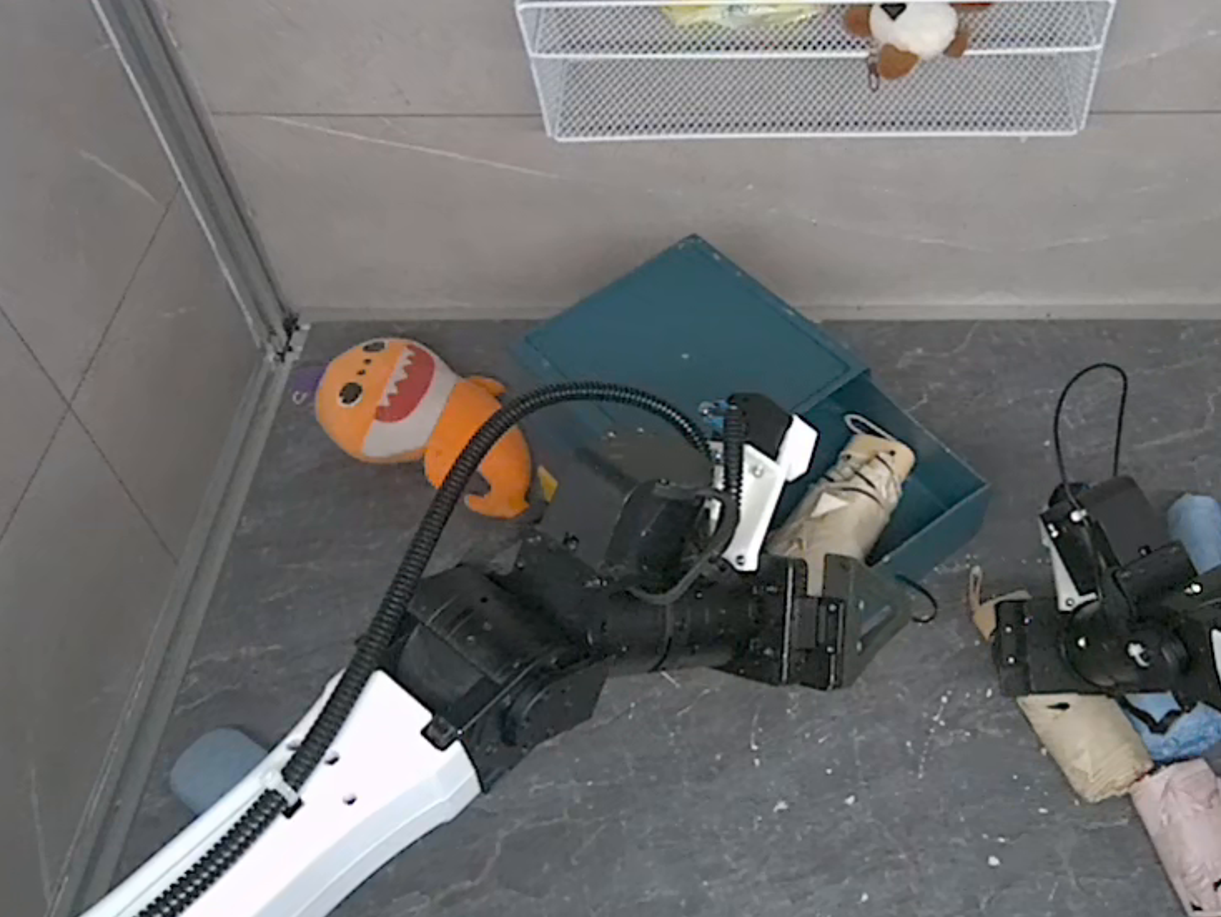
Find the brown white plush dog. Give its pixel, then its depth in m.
(914, 19), 0.870 m
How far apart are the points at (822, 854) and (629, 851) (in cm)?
14.2
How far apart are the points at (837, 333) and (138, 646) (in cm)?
70.5
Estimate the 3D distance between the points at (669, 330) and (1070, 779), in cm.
44.9
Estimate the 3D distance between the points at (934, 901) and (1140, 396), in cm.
53.9
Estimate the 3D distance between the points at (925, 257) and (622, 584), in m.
0.744
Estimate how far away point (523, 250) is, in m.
1.197
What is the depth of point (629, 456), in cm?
52.9
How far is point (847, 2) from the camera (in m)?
0.882
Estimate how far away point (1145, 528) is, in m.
0.735
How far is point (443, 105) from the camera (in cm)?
107.6
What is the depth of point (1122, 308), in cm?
125.8
